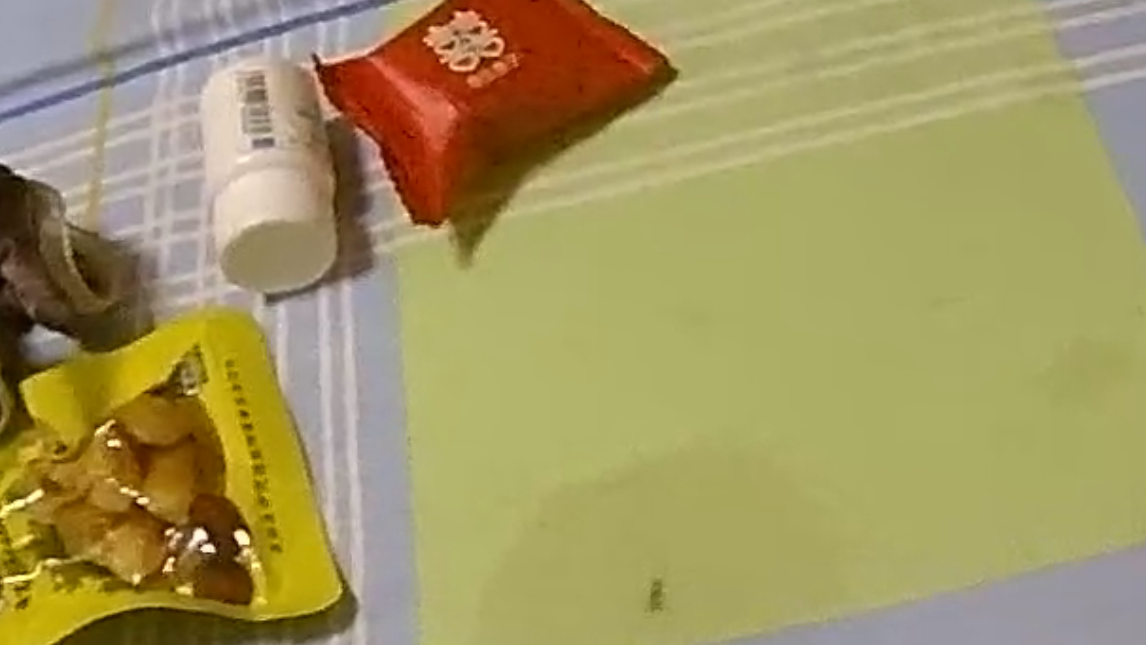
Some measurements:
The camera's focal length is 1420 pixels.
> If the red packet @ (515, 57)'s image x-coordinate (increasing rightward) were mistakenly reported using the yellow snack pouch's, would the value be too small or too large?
Too small
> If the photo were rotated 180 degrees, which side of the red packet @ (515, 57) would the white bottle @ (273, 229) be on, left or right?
Right
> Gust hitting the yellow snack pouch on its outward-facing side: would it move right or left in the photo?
Right
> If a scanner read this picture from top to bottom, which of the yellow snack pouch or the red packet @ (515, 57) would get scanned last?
The yellow snack pouch
